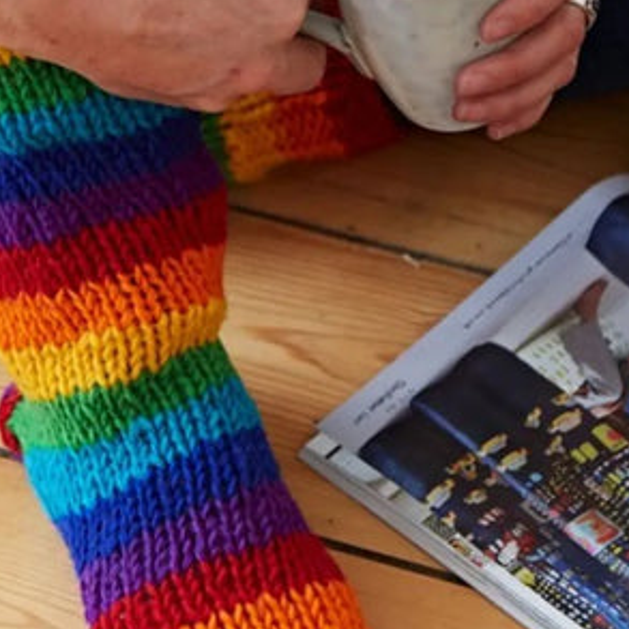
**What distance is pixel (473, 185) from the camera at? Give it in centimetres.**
I'd estimate 134.0 centimetres.

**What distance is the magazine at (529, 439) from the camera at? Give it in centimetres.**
I'd estimate 122.4 centimetres.

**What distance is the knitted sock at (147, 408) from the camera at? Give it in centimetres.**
I'd estimate 116.9 centimetres.

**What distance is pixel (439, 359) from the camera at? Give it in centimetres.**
I'd estimate 126.3 centimetres.

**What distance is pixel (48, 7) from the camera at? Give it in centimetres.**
I'd estimate 105.7 centimetres.

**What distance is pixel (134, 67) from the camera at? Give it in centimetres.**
I'd estimate 107.4 centimetres.

